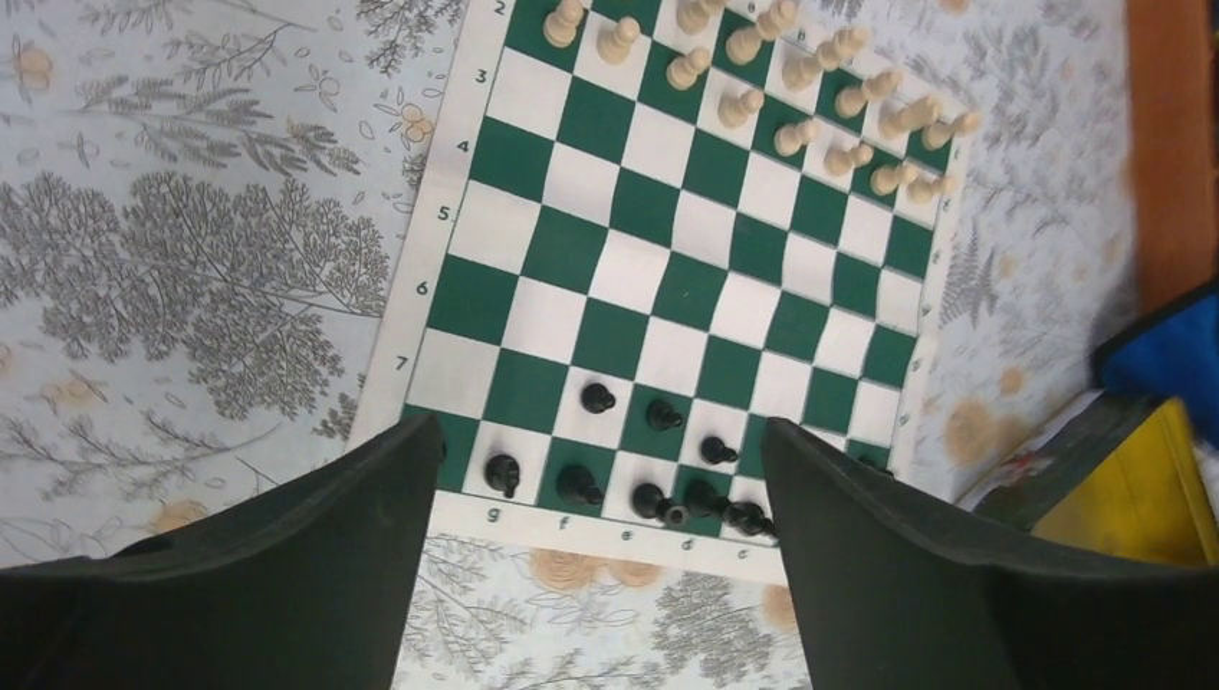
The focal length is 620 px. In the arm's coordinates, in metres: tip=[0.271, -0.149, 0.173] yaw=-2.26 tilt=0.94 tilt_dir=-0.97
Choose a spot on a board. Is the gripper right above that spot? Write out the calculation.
Board: at (649, 259)
Where the gripper would land: (487, 394)
Error right in the picture ≈ 0.084 m
Error up in the picture ≈ 0.071 m
Picture right, in the arm's axes = (cos(yaw), sin(yaw)) = (cos(-2.26), sin(-2.26)) = (-0.636, -0.772)
Picture up, in the arm's axes = (-sin(yaw), cos(yaw)) = (0.772, -0.636)
Move = error right × picture right + error up × picture up = 0.084 × (-0.636, -0.772) + 0.071 × (0.772, -0.636) = (0.001, -0.110) m
Target = tip + move = (0.271, -0.149) + (0.001, -0.110) = (0.272, -0.259) m
Distance to move = √(0.001² + (-0.110)²) = 0.110 m
Lined up (within 0.02 m)? 0.110 ≥ 0.02, so no
